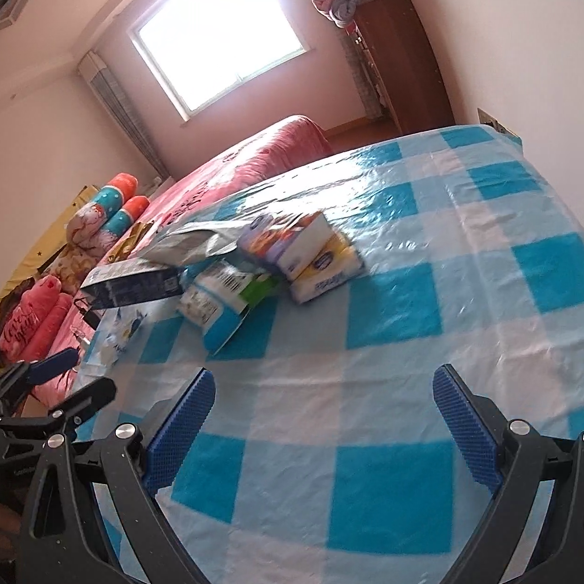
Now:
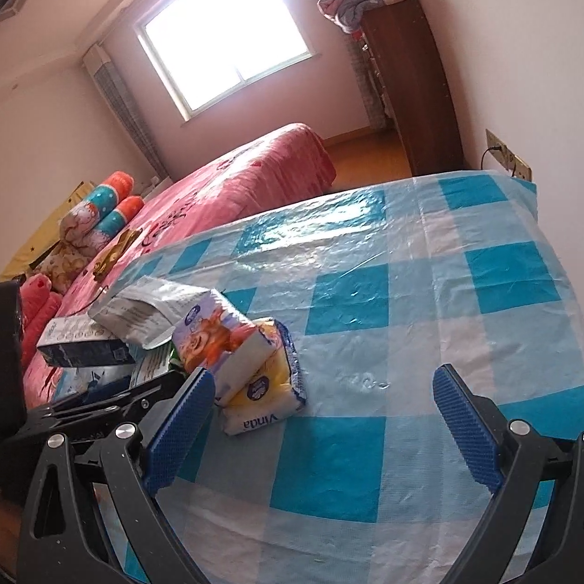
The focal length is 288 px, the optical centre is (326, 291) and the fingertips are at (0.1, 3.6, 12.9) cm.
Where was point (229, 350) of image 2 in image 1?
[302, 226]
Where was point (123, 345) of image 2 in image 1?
[175, 273]
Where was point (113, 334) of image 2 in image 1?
[166, 264]
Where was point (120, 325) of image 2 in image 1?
[175, 253]
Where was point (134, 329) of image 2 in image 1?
[191, 252]
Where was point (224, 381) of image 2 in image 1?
[295, 254]
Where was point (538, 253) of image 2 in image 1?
[521, 166]
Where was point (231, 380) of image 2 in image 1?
[303, 252]
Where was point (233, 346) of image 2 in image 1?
[305, 224]
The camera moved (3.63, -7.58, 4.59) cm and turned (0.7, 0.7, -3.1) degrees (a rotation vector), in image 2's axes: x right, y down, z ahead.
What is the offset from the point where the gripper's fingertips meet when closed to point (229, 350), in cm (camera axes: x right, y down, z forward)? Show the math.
In image 1: (302, 226)
Lens distortion: small
With the camera's turn undone = (302, 226) rotated by (-0.7, -0.7, 3.1) degrees = (302, 228)
Disparity in y = 228 − 350 = -122 px
Pixels from centre = 228 − 291 = -63 px
Depth = (focal length × move down − pixels from centre × move ahead) / disparity = (288 × (-7.58) − (-63) × 4.59) / (-122) = (-2183.04 − (-289.17)) / (-122) = -1893.87 / (-122) = 15.5 cm
Right of the camera ≈ -5.5 cm
Down from the camera ≈ 3.4 cm
Offset = (right, down, depth) − fingertips = (-5.5, 3.4, 15.5) − (0.1, 3.6, 12.9) = (-5.6, -0.2, 2.6) cm
Would closing now pinch that exact spot? no
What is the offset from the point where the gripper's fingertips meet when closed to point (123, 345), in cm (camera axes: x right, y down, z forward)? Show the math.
In image 1: (175, 273)
Lens distortion: too large to triangulate
Depth ≈ 22.5 cm
Right of the camera ≈ -19.8 cm
Down from the camera ≈ 5.2 cm
Offset = (right, down, depth) − fingertips = (-19.8, 5.2, 22.5) − (0.1, 3.6, 12.9) = (-19.9, 1.6, 9.6) cm
Would closing now pinch that exact spot? no
